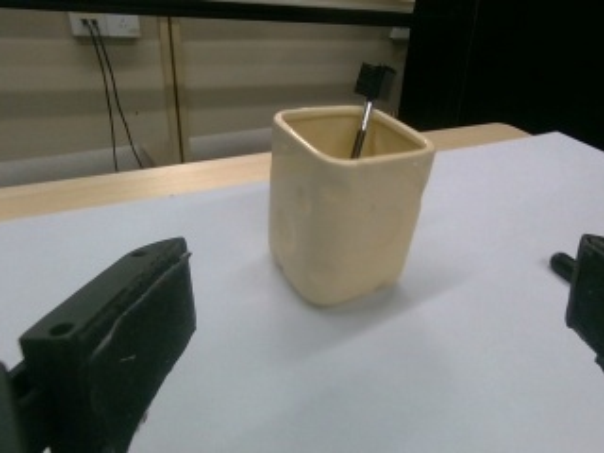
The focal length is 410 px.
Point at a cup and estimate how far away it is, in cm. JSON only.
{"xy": [350, 218], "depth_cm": 22.8}
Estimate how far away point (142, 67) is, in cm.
124.7
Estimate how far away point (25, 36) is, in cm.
104.4
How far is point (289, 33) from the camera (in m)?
1.47
